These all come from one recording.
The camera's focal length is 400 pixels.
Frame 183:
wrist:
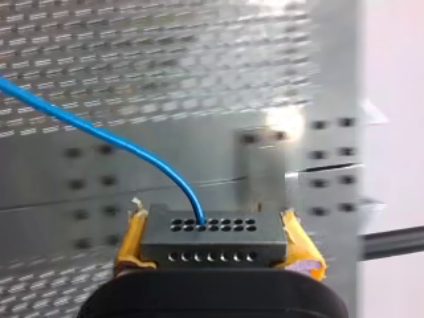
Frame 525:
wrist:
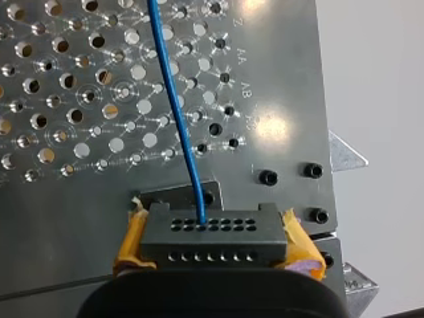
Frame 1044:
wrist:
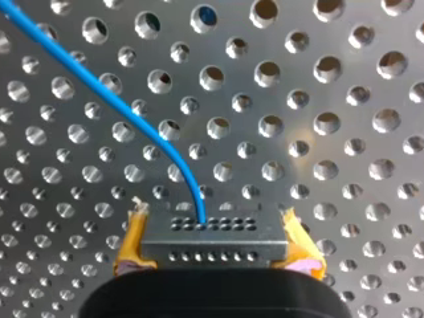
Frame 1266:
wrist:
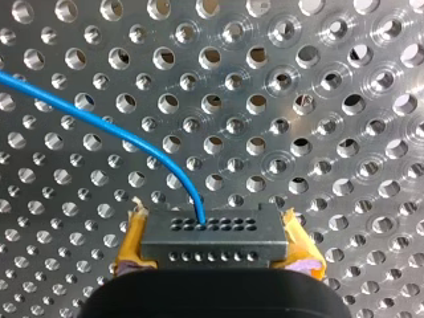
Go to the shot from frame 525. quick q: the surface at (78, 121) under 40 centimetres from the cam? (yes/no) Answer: yes
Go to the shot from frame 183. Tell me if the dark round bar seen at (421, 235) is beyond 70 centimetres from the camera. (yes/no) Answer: no
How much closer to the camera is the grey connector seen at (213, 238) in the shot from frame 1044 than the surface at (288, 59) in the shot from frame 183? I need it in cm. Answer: 27.4 centimetres
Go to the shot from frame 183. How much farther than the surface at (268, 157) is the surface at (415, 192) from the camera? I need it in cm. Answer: 7.5 centimetres
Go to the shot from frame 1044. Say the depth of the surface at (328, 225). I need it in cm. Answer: 17.1 centimetres
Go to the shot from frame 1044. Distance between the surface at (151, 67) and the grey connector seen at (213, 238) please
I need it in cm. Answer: 6.8 centimetres
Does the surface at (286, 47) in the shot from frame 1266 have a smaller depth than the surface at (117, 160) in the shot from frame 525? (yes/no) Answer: yes
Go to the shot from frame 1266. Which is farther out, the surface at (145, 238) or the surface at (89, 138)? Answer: the surface at (89, 138)
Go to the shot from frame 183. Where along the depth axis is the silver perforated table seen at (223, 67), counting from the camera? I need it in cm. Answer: 38.8 centimetres
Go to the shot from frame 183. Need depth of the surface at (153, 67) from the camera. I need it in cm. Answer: 37.9 centimetres
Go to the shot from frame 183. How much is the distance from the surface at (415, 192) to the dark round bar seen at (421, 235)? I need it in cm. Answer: 5.1 centimetres
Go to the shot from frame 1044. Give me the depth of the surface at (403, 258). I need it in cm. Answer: 17.3 centimetres
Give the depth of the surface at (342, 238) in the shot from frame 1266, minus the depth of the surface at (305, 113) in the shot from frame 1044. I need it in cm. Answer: 5.3 centimetres
